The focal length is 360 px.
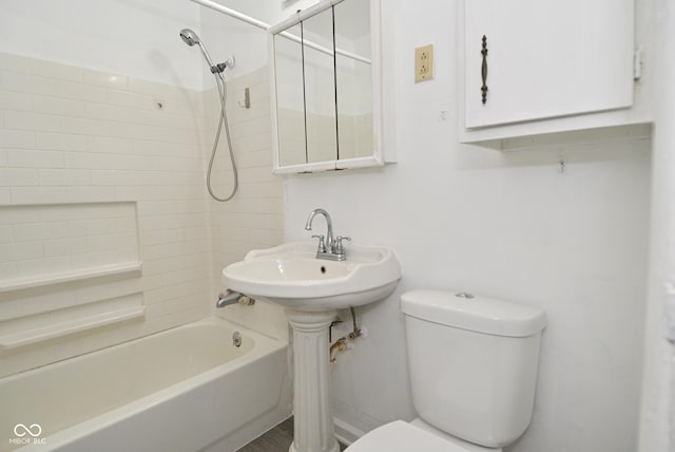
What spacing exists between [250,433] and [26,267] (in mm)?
1283

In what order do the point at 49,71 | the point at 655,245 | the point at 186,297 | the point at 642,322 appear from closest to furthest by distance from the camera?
the point at 655,245, the point at 642,322, the point at 49,71, the point at 186,297

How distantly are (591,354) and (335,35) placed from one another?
1441mm

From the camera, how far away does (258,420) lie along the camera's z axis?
174 centimetres

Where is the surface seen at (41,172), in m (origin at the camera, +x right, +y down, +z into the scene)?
(-1.37, -0.25, 1.69)

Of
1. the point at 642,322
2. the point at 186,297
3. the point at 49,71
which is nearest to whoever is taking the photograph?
the point at 642,322

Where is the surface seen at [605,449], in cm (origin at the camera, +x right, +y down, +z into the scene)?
(75, 62, 102)

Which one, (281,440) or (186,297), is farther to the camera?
(186,297)

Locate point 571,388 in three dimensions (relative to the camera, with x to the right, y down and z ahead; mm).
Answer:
(683, 473, 1064)

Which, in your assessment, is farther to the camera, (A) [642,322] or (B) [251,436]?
(B) [251,436]

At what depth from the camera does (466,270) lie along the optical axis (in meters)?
1.24

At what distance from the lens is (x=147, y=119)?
2021mm

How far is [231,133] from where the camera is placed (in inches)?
82.6

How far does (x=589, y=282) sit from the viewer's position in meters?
1.02

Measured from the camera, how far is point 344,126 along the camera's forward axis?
1.52m

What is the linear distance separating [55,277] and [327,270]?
4.33ft

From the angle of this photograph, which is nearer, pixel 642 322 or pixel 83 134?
pixel 642 322

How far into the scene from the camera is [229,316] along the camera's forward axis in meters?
2.21

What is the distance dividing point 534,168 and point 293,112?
1.06m

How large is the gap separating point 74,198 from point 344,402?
5.36 ft

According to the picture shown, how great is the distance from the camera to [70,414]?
1705 mm

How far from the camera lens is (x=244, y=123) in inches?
79.5

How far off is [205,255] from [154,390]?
2.60 ft
